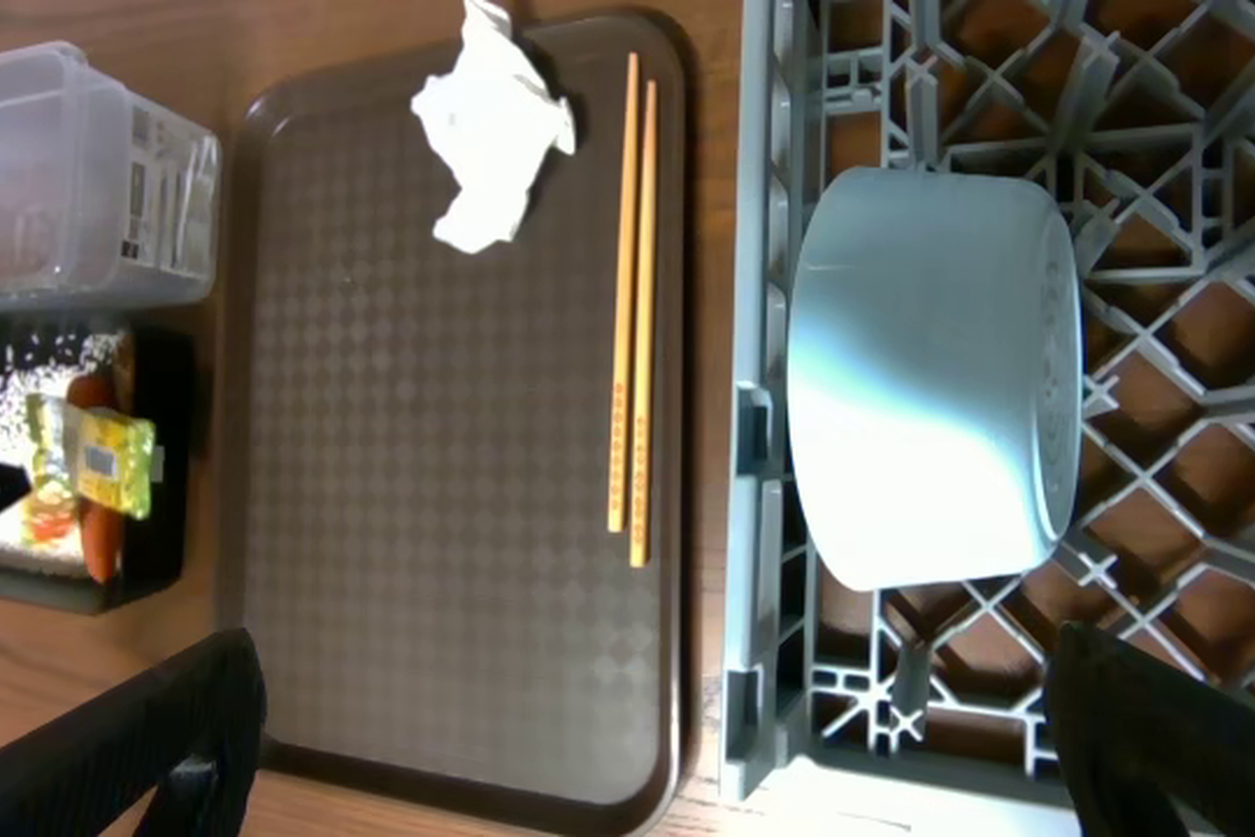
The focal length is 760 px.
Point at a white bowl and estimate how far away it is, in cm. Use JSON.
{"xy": [935, 333], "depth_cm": 15.9}
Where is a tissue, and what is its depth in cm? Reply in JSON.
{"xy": [486, 108], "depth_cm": 39.1}
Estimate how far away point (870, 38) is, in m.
0.336
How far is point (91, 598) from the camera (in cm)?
45.8
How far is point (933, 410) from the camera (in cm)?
15.9
